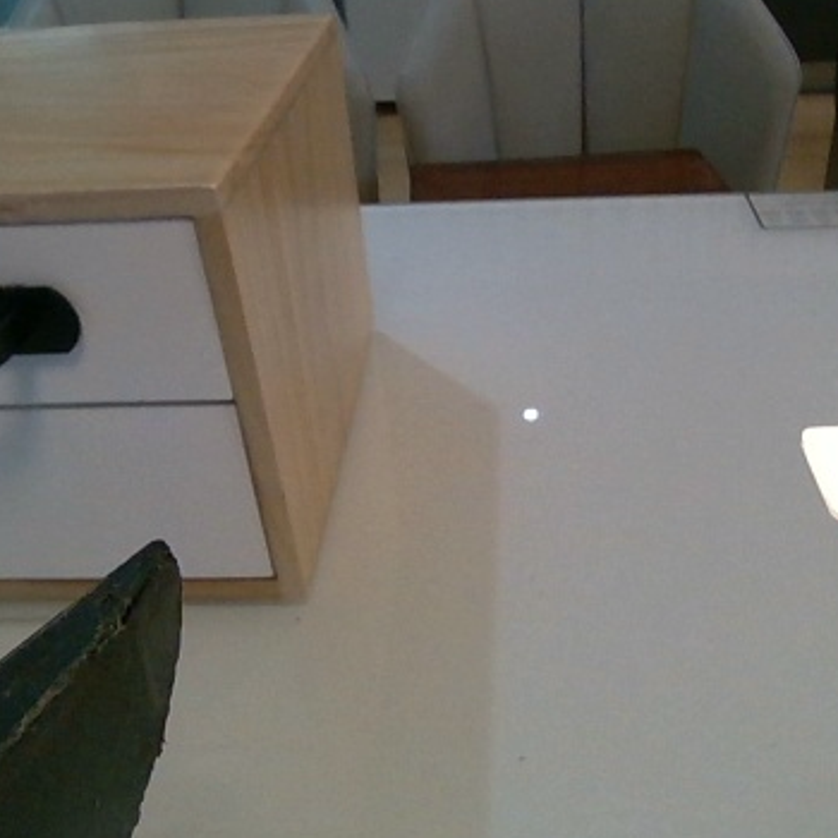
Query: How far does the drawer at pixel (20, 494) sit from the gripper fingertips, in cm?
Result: ~38.2 cm
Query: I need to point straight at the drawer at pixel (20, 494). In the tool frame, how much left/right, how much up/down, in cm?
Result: left by 21.5 cm / down by 18.8 cm
